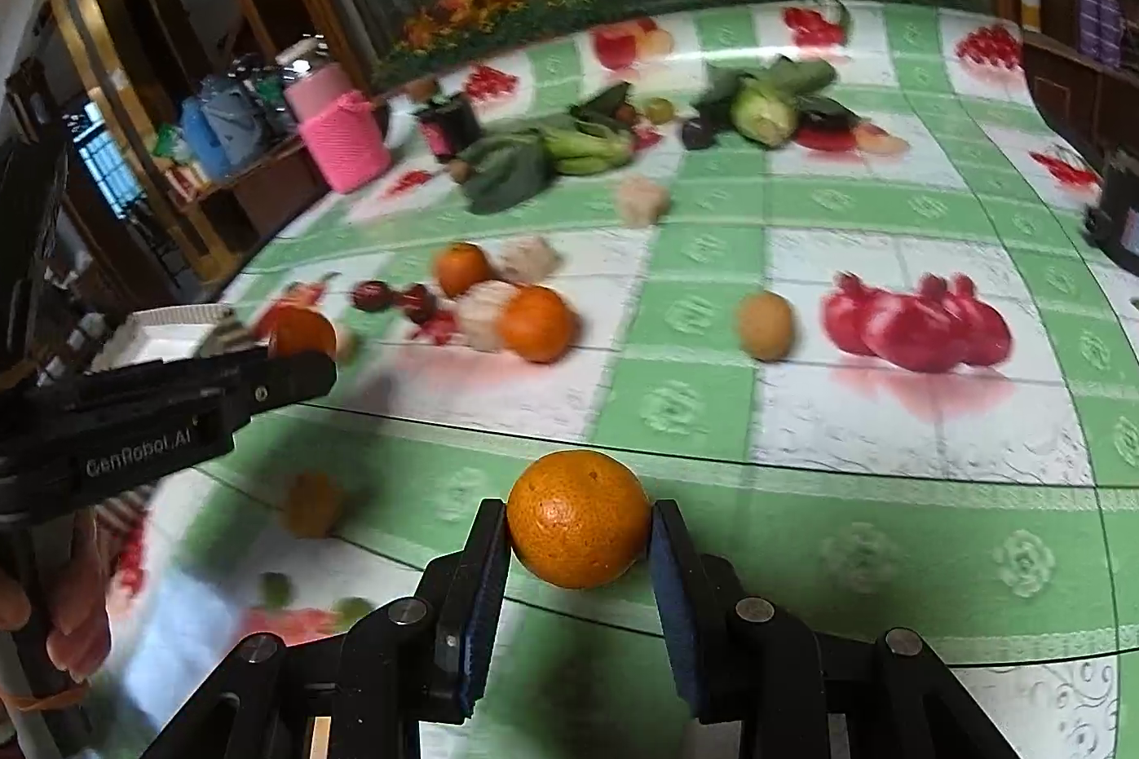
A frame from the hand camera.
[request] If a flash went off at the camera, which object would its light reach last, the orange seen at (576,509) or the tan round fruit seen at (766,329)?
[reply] the tan round fruit
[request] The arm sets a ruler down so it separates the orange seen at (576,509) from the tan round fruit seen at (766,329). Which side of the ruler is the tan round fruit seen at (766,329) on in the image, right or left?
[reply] right
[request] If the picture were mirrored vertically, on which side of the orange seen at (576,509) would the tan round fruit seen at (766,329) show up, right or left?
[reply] right
